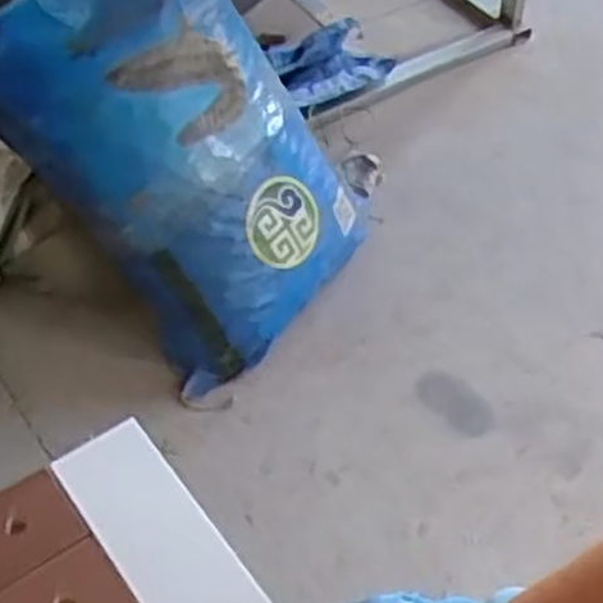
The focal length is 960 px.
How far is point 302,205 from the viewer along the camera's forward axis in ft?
5.341

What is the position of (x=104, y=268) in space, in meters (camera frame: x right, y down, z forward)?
(-0.342, -0.058, 1.713)

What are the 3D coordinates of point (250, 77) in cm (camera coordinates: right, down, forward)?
(-8.3, -36.9, 160.0)

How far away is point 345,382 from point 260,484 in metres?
0.255

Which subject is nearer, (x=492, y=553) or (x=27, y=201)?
(x=492, y=553)

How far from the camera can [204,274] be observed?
155.1cm

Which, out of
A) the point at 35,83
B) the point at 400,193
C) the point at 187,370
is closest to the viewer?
the point at 35,83

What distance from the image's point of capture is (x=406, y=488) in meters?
1.532

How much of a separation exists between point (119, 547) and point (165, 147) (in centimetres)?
97.8

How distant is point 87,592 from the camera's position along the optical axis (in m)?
0.567

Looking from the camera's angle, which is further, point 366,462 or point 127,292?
point 127,292

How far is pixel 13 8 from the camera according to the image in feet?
4.523

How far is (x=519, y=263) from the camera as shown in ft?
6.030

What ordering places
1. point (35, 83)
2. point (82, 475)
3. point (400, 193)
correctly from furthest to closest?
point (400, 193) → point (35, 83) → point (82, 475)

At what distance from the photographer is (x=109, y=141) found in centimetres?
143.1

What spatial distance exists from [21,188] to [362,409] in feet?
2.237

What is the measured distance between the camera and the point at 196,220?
1.516 m

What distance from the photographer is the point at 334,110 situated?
2.076 meters

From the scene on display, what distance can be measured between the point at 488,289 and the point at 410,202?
247 mm

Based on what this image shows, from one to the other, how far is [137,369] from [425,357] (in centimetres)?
51.0

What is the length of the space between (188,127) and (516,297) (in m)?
0.694

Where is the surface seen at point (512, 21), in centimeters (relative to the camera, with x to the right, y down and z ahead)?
(52.6, -69.8, 236.3)

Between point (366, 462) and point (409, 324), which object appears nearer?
point (366, 462)
